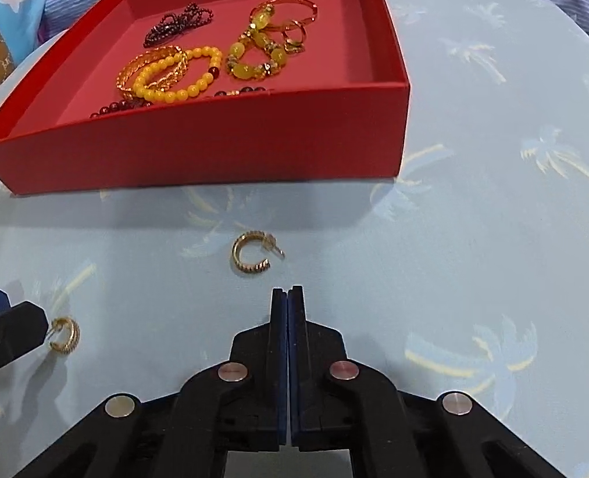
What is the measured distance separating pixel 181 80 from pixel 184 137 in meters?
0.109

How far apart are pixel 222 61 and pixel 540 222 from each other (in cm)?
21.5

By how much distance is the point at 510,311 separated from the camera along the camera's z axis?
0.117 meters

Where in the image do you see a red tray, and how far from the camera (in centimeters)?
(227, 146), 14.1 centimeters

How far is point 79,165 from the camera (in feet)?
0.511

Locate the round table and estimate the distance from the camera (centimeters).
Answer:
(519, 227), 13.2 centimeters

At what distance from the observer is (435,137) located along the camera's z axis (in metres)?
0.162

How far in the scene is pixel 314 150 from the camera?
14.0 cm

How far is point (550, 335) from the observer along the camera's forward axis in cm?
10.8

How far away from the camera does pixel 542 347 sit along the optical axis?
0.352 feet

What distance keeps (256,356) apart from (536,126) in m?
0.181

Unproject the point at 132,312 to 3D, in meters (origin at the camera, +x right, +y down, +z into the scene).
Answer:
(-0.068, 0.032, 0.139)

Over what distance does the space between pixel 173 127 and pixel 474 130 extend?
143 millimetres

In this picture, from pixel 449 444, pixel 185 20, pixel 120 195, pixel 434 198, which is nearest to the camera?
pixel 449 444

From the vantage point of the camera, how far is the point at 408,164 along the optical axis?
6.16 inches

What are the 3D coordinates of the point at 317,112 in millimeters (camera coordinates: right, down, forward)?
(8, -45, 122)

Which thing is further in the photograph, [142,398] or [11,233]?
[11,233]

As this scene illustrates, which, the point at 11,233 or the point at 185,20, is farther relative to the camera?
the point at 185,20

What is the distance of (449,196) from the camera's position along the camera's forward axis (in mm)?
145
